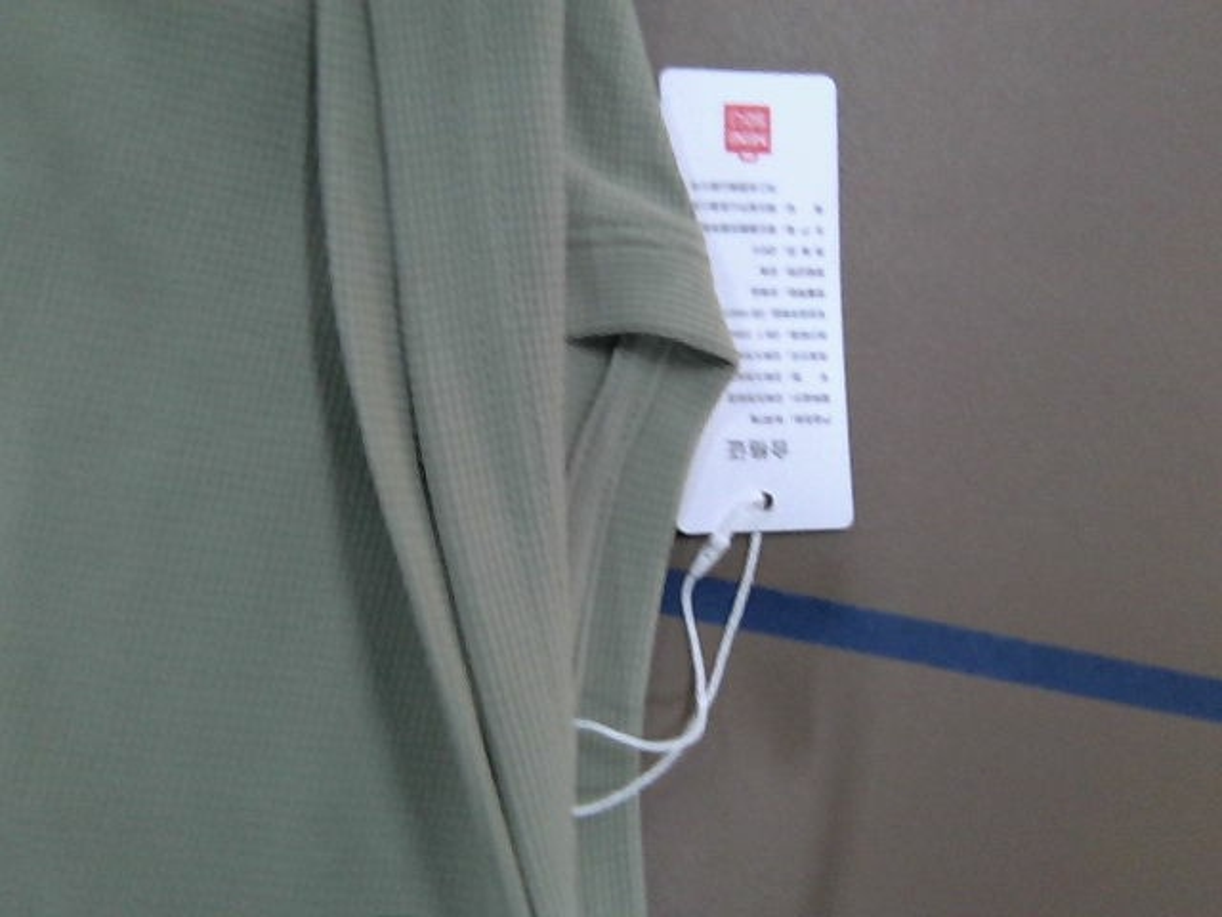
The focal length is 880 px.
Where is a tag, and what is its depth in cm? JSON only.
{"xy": [753, 134], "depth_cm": 19.6}
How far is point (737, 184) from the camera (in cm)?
19.5
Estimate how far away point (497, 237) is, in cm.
17.2
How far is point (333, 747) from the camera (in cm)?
16.8
